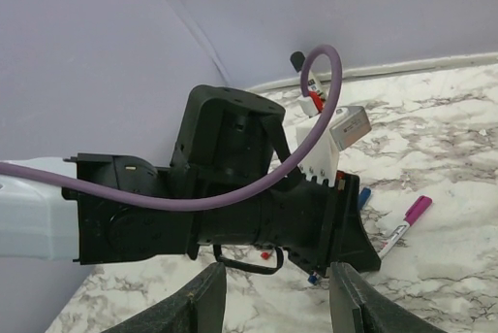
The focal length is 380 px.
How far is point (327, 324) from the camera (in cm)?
41.0
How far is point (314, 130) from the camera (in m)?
0.245
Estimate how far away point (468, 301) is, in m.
0.358
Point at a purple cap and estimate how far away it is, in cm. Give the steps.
Location: (423, 201)
Opposite edges: (406, 222), (428, 197)
Size in the image = sqrt((428 - 406)^2 + (222 - 197)^2) = 33 px
Physical size ≈ 3.9 cm
Distance = focal length * physical size / size in the image = 380 * 3.9 / 33 = 44.9 cm
